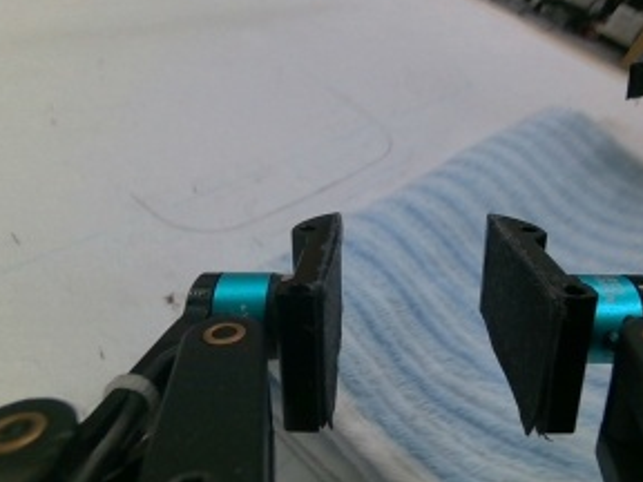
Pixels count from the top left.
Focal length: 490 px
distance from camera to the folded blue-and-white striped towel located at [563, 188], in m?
0.274 m
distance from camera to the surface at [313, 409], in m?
0.079 m
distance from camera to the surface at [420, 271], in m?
0.197 m
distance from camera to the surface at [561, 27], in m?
3.033 m
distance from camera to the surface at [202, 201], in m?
0.206 m
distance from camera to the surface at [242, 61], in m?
0.302 m
